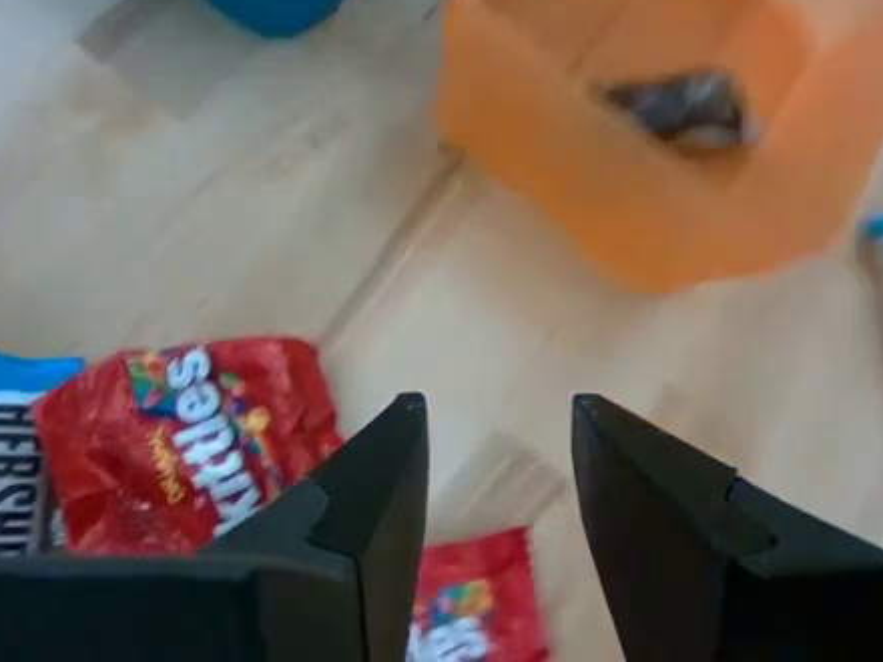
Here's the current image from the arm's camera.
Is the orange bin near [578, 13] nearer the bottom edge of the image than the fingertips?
no
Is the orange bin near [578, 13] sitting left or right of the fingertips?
right
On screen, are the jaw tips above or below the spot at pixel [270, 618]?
above
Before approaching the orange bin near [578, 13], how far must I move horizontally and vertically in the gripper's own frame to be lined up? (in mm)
43 to the right / 77 up
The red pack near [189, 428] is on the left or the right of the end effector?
left
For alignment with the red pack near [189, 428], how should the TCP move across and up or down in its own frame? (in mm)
75 to the left / 30 down
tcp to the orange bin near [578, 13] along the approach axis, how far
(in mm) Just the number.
183
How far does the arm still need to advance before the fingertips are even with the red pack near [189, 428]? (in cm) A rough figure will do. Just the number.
5
